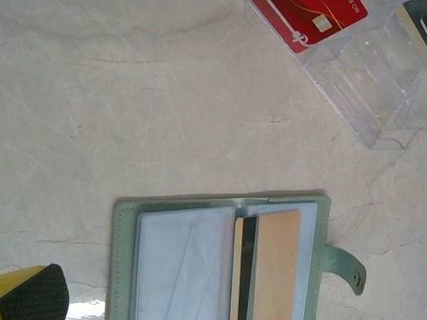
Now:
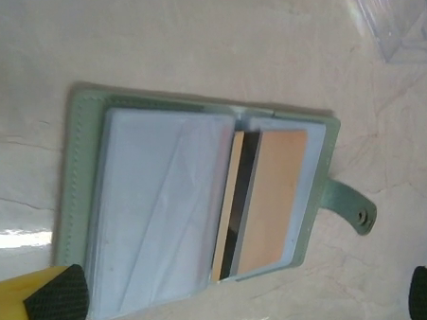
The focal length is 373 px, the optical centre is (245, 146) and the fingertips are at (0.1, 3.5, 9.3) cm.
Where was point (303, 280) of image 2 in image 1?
out of view
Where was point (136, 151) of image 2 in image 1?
[160, 242]
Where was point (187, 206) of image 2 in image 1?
[203, 279]
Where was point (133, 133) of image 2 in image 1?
[157, 230]
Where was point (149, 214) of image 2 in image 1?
[173, 287]
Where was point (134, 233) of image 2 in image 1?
[163, 302]
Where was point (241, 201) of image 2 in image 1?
[247, 272]
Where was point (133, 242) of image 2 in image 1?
[163, 309]
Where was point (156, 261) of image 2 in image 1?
out of view
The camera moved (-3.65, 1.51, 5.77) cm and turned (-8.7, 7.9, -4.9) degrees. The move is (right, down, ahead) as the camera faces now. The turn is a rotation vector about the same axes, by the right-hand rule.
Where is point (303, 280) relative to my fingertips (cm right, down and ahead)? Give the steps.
Same point in image 1: out of view, so can't triangulate
Depth ≈ 27.6 cm
Right of the camera = (x - centre x) * depth / focal length = (303 - 245) * 27.6 / 373 = 4.3 cm
Down from the camera = (y - centre y) * depth / focal length = (280 - 146) * 27.6 / 373 = 9.9 cm
Offset = (right, down, depth) - fingertips = (4.3, 9.9, 27.6) - (0.1, 3.5, 9.3) = (4.2, 6.4, 18.3) cm
Is that point where the fingertips would close? no
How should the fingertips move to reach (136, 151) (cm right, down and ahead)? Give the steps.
Same point in image 1: (160, 242)
Lens distortion: small
Corrected for the turn = (160, 242) rotated by (8.7, -7.9, 4.9) degrees = (101, 176)
Shift in x = 101 - 136 = -35 px
Pixels from centre = 101 - 245 = -144 px
Depth = (focal length * move right - pixels from centre * move ahead) / shift = (373 * (-3.65) - (-144) * 5.77) / (-35) = (-1361.45 - (-830.88)) / (-35) = -530.57 / (-35) = 15.2 cm
Right of the camera = (x - centre x) * depth / focal length = (136 - 245) * 15.2 / 373 = -4.4 cm
Down from the camera = (y - centre y) * depth / focal length = (151 - 146) * 15.2 / 373 = 0.2 cm
Offset = (right, down, depth) - fingertips = (-4.4, 0.2, 15.2) - (0.1, 3.5, 9.3) = (-4.5, -3.3, 5.9) cm
Is that point where the fingertips would close? no
